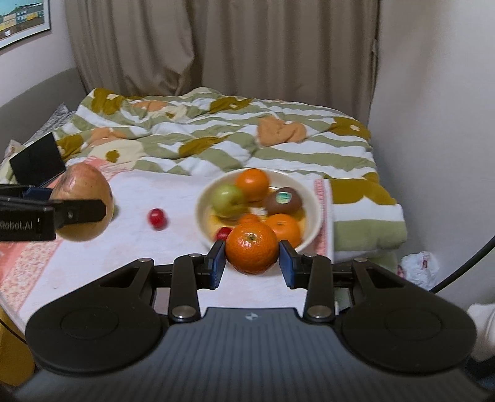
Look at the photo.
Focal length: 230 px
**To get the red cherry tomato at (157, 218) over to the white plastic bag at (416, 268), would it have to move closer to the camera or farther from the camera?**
farther

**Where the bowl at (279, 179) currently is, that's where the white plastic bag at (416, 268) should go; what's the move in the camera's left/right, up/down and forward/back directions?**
left 466 millimeters; up 264 millimeters; back 130 millimeters

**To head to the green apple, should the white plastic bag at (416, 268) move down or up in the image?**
up

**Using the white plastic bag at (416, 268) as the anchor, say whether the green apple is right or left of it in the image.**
left

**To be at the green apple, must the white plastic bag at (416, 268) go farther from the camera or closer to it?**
closer

